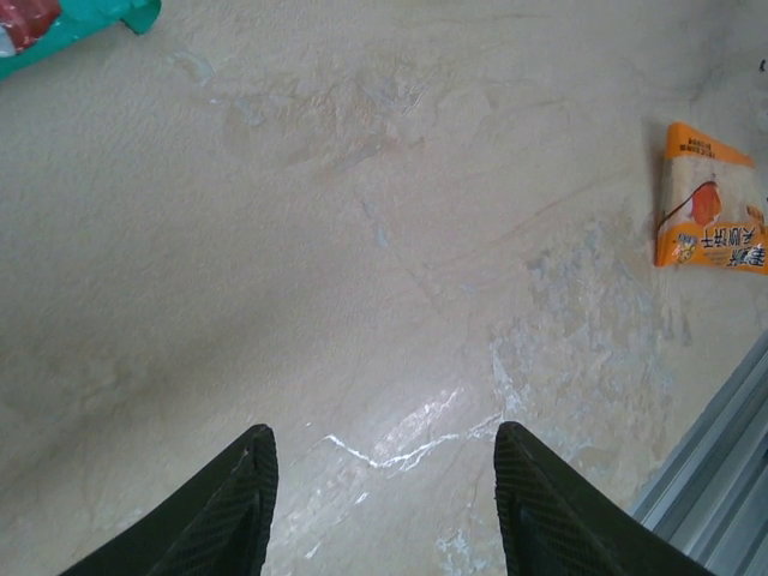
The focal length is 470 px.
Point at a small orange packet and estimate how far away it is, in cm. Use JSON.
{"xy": [711, 219], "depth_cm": 25.7}
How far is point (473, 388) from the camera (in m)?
0.195
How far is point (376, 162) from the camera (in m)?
0.185
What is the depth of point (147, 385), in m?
0.143
